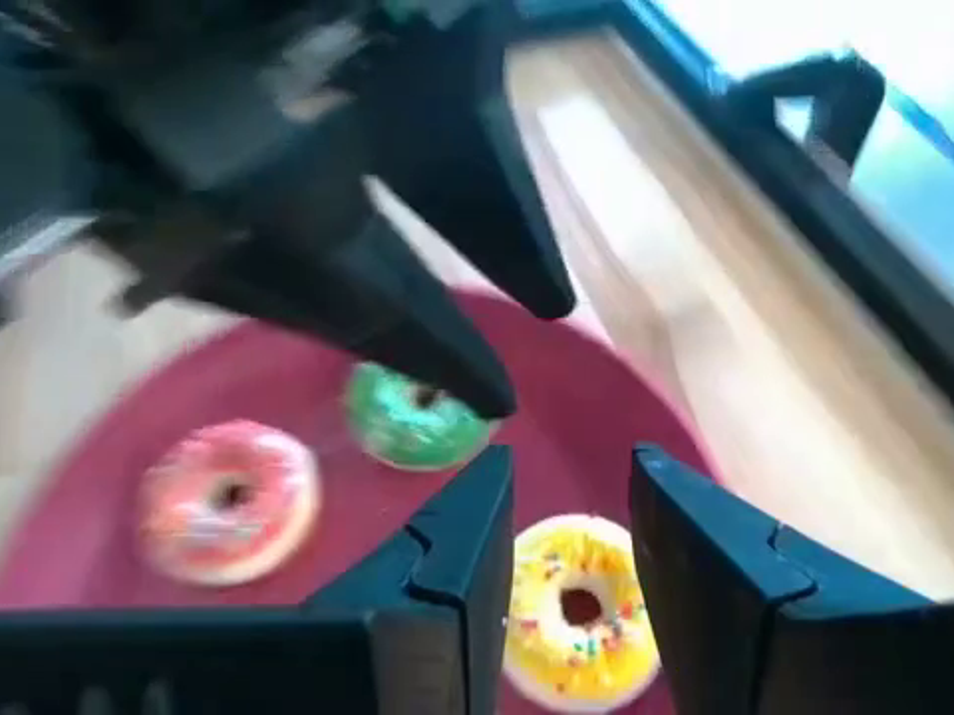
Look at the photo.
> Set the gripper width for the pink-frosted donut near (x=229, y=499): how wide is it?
Roughly 5.0 cm.
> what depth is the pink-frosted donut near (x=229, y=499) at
Roughly 18.7 cm.
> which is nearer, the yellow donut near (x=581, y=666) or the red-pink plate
The yellow donut.
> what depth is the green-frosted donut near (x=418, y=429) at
Roughly 19.1 cm.
